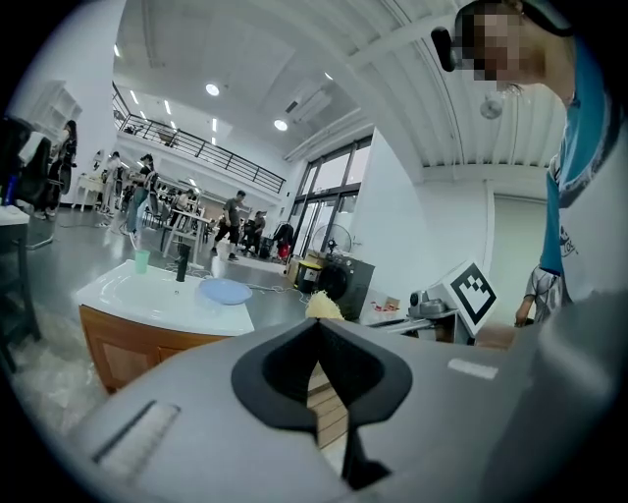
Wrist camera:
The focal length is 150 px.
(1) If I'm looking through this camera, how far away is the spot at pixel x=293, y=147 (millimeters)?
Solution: 5434 mm
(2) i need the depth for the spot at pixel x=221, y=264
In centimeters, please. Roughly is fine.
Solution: 249 cm
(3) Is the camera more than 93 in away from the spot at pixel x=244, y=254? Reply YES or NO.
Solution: YES
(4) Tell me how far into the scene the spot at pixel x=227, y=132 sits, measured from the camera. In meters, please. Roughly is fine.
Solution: 4.21 m
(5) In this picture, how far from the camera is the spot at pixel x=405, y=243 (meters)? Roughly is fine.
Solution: 2.01 m
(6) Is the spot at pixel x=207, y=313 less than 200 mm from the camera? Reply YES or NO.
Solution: NO
